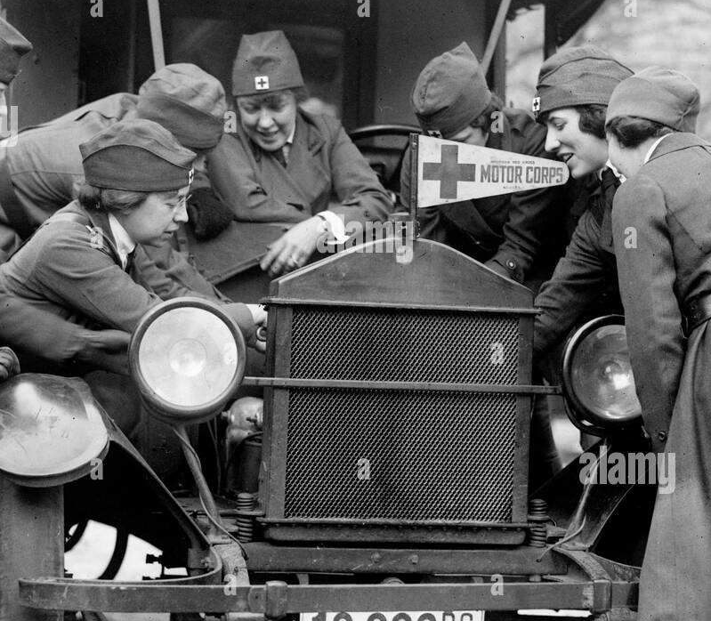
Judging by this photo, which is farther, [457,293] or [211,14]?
[211,14]

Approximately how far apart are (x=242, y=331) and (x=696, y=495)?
1.23 metres

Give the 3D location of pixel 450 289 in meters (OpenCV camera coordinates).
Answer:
(0.25, -0.06, 3.97)

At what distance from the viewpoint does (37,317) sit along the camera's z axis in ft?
13.7

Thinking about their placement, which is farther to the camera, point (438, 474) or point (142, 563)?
point (142, 563)

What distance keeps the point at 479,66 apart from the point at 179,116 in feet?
3.55

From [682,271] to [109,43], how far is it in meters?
2.87

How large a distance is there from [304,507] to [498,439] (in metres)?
0.56

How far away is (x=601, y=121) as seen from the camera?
4434 mm

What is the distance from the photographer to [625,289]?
3.77 metres

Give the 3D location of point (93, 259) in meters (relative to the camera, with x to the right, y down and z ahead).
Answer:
(-0.72, -0.14, 4.09)

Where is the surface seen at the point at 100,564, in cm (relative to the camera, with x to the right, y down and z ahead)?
(-143, 143, 837)

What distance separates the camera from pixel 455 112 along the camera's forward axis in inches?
184

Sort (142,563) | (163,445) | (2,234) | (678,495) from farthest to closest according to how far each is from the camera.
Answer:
1. (142,563)
2. (2,234)
3. (163,445)
4. (678,495)

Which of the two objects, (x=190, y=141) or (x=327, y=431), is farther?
(x=190, y=141)

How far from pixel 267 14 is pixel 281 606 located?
3.06 m

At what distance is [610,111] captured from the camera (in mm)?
3931

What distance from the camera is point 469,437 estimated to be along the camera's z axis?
4.01 meters

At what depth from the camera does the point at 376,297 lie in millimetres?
3918

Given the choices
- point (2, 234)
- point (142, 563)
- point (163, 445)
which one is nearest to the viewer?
point (163, 445)

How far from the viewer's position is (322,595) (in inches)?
139

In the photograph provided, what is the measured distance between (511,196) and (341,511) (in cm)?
134

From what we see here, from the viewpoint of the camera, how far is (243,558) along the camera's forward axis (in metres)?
3.72
